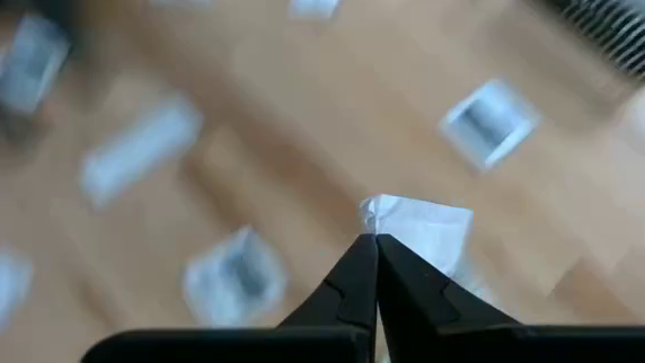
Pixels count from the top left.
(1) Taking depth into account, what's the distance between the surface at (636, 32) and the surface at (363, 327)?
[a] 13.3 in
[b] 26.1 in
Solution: [a] 13.3 in
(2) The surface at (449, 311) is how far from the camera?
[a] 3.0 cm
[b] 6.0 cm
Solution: [b] 6.0 cm
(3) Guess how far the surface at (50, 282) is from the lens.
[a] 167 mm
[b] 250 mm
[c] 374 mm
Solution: [b] 250 mm
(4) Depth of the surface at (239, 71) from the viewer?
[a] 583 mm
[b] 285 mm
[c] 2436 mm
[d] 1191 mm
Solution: [b] 285 mm
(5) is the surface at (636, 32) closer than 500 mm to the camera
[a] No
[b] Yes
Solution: [b] Yes
